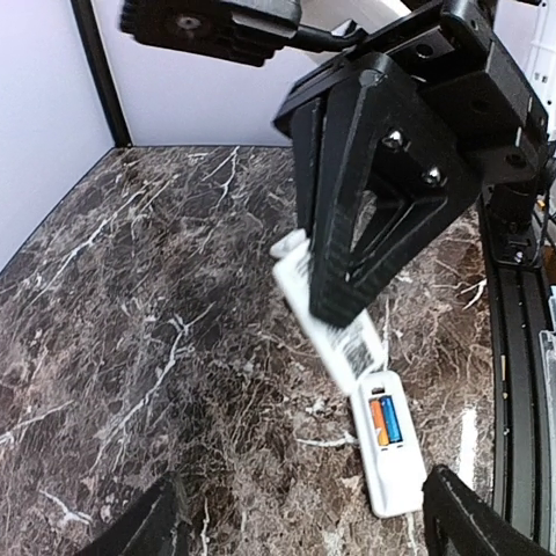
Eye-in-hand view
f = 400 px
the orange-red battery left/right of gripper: Right.
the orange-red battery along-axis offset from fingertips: 177 millimeters.
